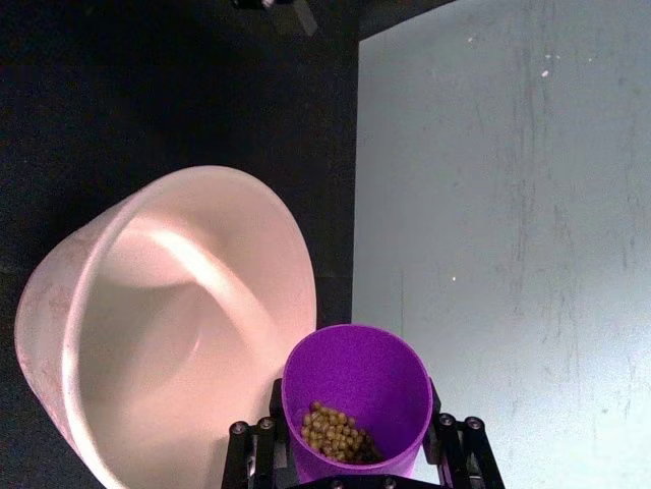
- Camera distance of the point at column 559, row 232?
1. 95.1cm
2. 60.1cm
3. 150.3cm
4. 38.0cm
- 2
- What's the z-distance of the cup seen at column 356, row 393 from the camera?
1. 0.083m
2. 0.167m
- 2
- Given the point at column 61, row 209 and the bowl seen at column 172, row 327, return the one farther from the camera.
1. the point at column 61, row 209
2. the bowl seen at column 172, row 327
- 2
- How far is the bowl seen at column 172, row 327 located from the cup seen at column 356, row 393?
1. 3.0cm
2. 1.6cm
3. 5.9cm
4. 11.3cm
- 4
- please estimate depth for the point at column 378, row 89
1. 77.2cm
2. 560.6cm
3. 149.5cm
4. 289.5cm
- 1
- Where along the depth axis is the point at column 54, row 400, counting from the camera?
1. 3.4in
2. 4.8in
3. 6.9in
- 2
